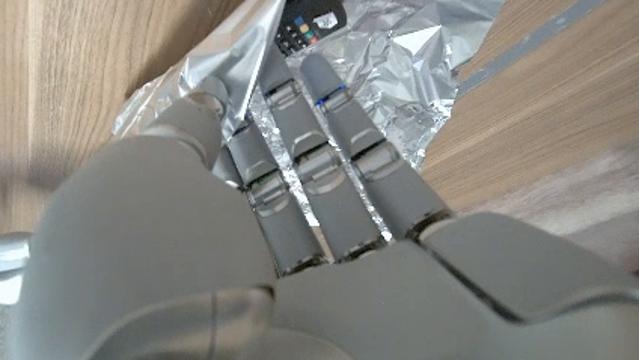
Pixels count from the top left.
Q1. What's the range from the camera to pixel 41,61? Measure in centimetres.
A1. 24.1 cm.

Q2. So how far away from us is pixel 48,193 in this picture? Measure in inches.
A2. 16.1 in.

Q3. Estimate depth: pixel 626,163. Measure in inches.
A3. 19.2 in.

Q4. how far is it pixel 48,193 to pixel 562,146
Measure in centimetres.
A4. 67.9 cm.

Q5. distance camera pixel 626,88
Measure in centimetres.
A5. 39.7 cm.

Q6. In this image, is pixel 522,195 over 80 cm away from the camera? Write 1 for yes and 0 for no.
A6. 0

